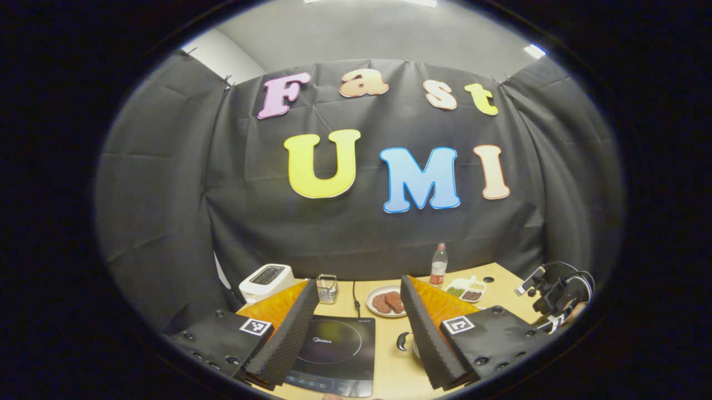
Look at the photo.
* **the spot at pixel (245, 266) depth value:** 780 millimetres
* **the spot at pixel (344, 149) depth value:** 729 millimetres
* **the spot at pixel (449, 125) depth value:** 700 millimetres
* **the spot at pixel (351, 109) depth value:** 727 millimetres
